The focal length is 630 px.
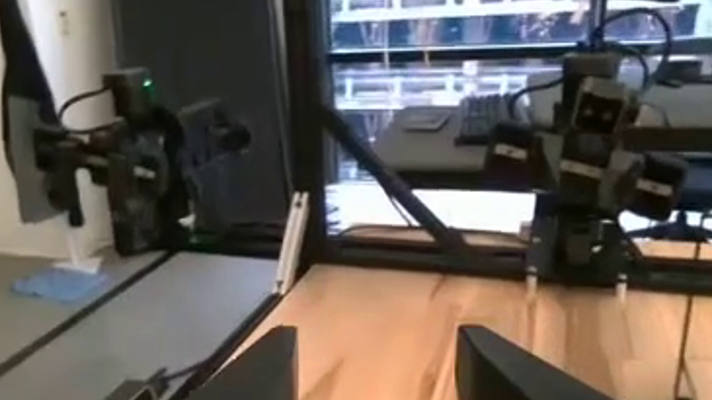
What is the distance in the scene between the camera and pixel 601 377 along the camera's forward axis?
639mm

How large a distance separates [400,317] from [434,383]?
5.75 inches

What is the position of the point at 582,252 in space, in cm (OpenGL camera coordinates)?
(28.9, -6.9, -82.7)

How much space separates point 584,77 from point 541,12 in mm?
3377

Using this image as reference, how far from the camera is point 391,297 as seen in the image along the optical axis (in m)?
0.831

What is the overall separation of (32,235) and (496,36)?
9.544 ft

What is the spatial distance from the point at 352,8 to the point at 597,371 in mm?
3832

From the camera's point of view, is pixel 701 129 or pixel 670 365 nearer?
pixel 670 365

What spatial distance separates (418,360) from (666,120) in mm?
743

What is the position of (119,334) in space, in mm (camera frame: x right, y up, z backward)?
(-982, -559, -2551)

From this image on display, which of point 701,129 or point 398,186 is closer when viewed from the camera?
point 398,186

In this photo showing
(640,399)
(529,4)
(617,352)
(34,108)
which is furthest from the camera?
(529,4)

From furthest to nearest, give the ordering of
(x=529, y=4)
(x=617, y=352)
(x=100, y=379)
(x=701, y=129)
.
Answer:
(x=529, y=4)
(x=100, y=379)
(x=701, y=129)
(x=617, y=352)

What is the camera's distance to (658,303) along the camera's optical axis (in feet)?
2.587

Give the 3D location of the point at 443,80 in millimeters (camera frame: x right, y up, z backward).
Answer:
(553, 753, -4143)

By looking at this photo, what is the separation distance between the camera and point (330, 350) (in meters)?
0.708

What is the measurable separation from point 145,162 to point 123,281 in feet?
8.042

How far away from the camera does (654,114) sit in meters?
1.189

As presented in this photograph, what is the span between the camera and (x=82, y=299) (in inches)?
113.84

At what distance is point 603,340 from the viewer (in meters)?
0.710

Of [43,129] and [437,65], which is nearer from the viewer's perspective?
[43,129]

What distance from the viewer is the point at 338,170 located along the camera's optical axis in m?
0.960

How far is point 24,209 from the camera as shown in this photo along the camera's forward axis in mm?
2886
